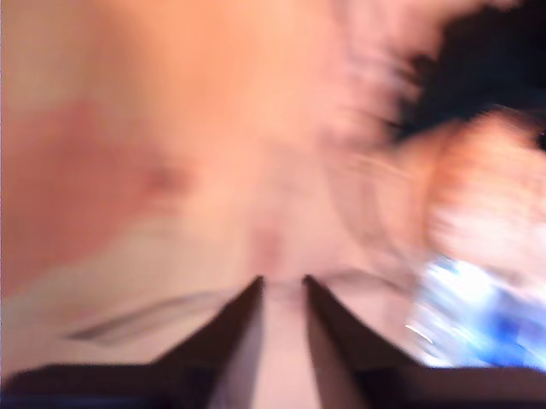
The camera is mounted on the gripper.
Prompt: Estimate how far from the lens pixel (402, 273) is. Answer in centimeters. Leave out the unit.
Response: 51.0

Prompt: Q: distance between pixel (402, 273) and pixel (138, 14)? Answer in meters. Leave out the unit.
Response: 0.442

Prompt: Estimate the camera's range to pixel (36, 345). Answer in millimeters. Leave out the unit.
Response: 166

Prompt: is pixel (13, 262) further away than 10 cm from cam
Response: yes

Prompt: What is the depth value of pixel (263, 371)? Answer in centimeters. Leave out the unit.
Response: 30.4

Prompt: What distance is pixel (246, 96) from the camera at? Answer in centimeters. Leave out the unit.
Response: 23.1

